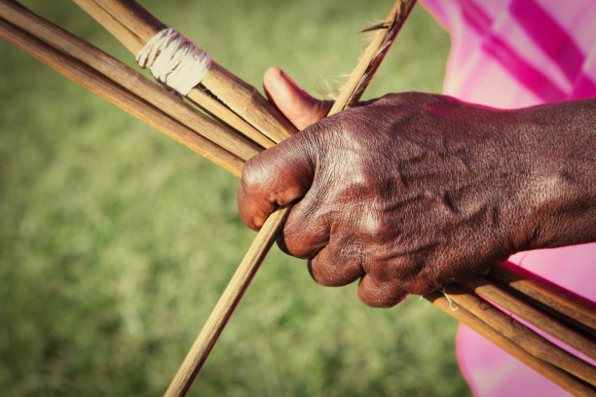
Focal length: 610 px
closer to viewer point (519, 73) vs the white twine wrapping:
the white twine wrapping
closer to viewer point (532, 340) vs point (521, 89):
point (532, 340)
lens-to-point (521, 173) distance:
21.2 cm
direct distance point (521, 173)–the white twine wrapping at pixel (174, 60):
13.2 cm
